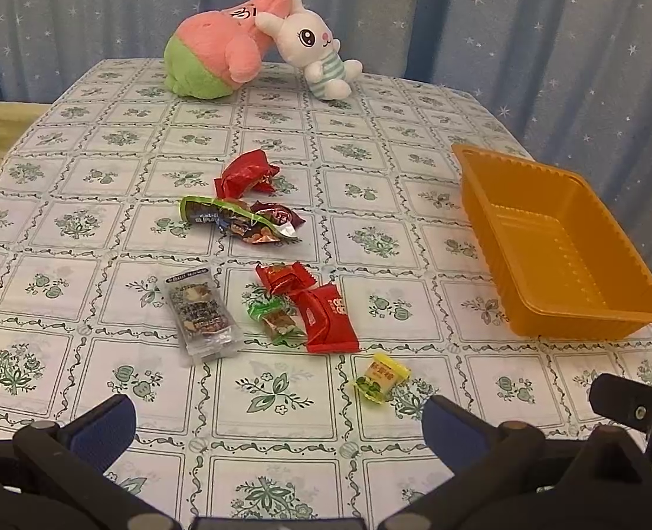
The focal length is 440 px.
point x=468, y=218 distance from viewpoint: 51.3 centimetres
sensor-to-point x=40, y=400 distance: 25.6 centimetres
the yellow candy @ x=382, y=378 camera depth: 31.5 centimetres
the flat red packet @ x=328, y=319-the green-and-dark wrapper @ x=232, y=216 closer to camera: The flat red packet
sensor-to-white rabbit @ x=311, y=48 distance: 62.2 centimetres
the red wrapper @ x=245, y=174 depth estimate: 44.5 centimetres
